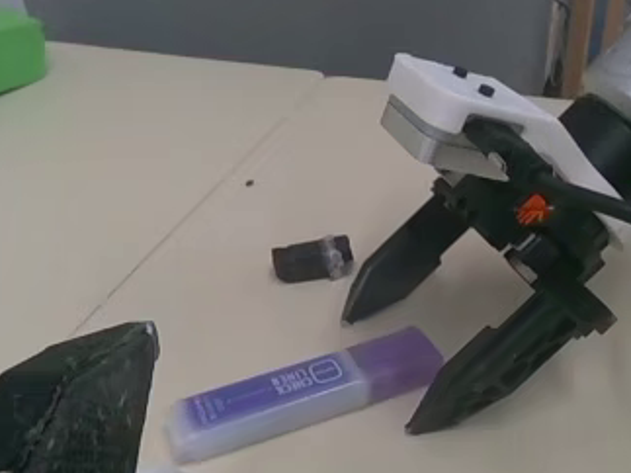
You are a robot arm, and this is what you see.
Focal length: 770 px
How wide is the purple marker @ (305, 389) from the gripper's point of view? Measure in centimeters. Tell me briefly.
The real-world width of the purple marker @ (305, 389) is close to 2.5 centimeters.
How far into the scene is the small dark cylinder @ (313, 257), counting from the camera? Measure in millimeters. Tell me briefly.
In camera coordinates, the small dark cylinder @ (313, 257) has a depth of 371 millimeters.
